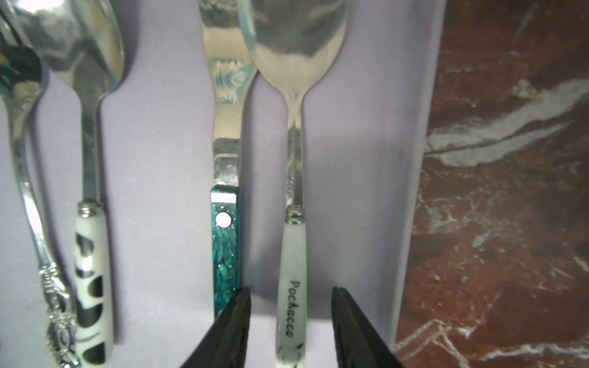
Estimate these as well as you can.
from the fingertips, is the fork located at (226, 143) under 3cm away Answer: No
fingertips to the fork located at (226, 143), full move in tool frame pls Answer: Left by 2.7cm, then up by 6.2cm, then forward by 2.2cm.
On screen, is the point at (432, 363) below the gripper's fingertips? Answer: Yes.
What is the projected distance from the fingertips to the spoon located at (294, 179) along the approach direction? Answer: About 1.7cm.
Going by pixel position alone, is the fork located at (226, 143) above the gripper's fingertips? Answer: Yes.
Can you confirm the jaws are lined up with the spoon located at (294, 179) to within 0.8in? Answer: No
